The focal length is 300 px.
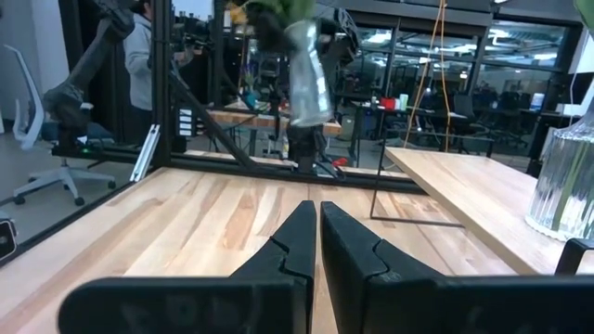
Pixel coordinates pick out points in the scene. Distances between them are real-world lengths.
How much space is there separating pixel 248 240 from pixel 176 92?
0.427 metres

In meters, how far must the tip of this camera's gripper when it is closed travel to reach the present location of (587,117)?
0.285

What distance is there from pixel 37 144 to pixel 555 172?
2.642 m

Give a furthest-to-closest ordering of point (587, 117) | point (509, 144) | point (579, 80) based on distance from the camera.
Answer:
point (509, 144) → point (579, 80) → point (587, 117)

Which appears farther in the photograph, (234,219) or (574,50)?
(574,50)

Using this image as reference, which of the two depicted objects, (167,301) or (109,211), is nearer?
(167,301)

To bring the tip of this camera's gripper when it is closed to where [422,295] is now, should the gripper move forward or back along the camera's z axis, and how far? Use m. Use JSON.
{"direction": "back", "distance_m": 0.072}

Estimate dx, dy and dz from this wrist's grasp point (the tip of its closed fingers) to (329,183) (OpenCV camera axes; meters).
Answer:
(0.076, 0.029, 0.650)

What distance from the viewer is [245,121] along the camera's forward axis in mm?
1711

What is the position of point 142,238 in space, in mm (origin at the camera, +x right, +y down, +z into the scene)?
(-228, 112, 449)

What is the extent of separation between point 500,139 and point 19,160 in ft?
18.606

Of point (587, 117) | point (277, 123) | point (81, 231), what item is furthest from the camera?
point (277, 123)

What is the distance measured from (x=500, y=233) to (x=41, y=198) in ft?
9.266

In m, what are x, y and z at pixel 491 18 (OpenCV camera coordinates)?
(2.929, -2.177, 4.466)

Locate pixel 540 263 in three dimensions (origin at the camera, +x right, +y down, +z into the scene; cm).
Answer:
(17.3, 7.0, 21.1)

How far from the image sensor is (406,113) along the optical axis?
4.000m

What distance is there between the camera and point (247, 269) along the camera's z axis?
0.203 ft

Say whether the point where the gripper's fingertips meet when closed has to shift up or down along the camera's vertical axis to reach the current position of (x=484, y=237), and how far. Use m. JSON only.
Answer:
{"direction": "down", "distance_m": 0.044}

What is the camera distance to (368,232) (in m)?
0.078

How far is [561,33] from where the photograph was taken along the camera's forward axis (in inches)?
181.63

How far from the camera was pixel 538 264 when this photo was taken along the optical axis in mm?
209

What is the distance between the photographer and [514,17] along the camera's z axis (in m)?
4.486

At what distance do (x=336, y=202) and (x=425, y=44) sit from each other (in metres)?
4.669

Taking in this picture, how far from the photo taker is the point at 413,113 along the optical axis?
13.174ft

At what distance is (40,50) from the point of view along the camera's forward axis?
318.0 centimetres

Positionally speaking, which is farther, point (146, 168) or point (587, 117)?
point (146, 168)

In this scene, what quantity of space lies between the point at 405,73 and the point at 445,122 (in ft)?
3.096
